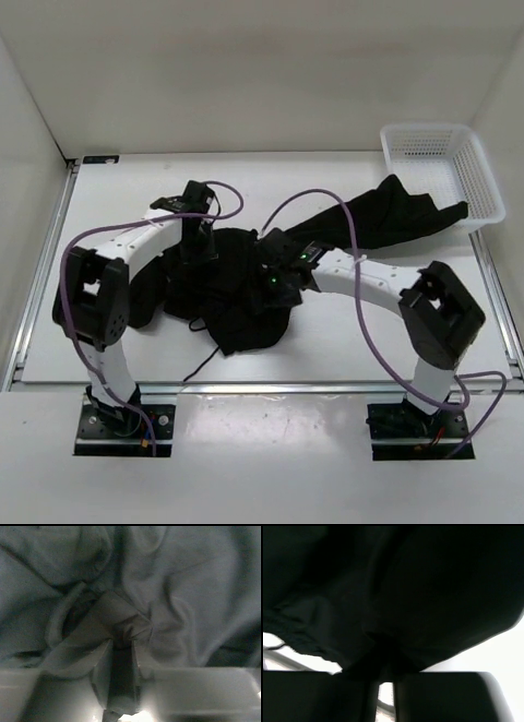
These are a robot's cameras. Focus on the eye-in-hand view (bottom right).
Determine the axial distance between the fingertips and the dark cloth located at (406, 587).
Approx. 2.2 centimeters.
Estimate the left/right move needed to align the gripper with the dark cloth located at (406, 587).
1.6 centimeters to the right or so.
